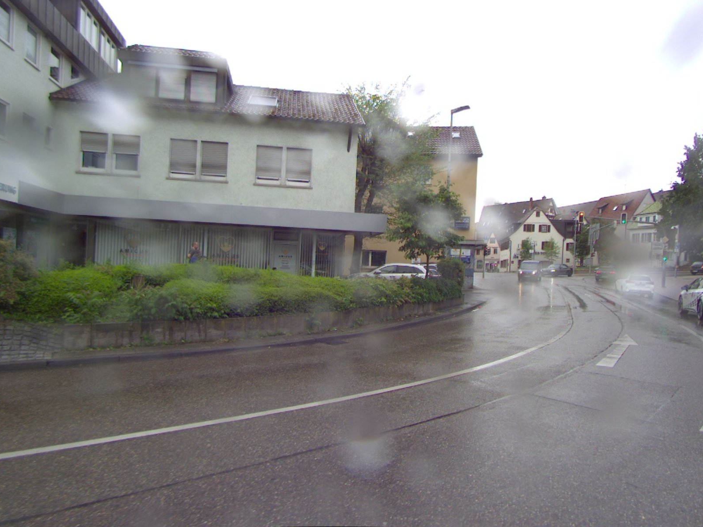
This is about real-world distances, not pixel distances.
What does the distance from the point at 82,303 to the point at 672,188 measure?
7686 cm

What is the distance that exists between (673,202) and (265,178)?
6613 cm

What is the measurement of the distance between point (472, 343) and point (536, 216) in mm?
75636

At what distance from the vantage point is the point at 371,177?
21971 millimetres

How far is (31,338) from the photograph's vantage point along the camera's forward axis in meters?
6.99

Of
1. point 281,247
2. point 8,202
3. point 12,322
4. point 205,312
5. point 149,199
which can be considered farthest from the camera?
point 281,247

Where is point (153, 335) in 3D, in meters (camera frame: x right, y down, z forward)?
(-3.70, 1.30, 7.93)

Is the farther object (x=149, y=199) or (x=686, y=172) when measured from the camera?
(x=686, y=172)

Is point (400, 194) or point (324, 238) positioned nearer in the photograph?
point (400, 194)

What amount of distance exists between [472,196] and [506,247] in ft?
175

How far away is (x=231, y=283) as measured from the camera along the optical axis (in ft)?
31.6

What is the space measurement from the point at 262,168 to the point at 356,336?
8.51 m

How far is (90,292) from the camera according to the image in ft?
24.5

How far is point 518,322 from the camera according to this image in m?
12.7

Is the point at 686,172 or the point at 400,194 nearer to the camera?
the point at 400,194

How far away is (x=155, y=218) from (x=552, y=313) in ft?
48.8

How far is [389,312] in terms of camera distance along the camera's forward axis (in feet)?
41.3

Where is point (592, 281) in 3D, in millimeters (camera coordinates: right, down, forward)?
(23407, 1691, 42933)

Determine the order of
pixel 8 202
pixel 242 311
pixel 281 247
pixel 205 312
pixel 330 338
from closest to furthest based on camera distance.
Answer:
pixel 205 312, pixel 242 311, pixel 330 338, pixel 8 202, pixel 281 247

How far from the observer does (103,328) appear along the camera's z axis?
7.46 m

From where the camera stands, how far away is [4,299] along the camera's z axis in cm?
699

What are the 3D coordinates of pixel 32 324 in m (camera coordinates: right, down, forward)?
(-5.43, 1.00, 7.13)

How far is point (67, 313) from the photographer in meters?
7.45
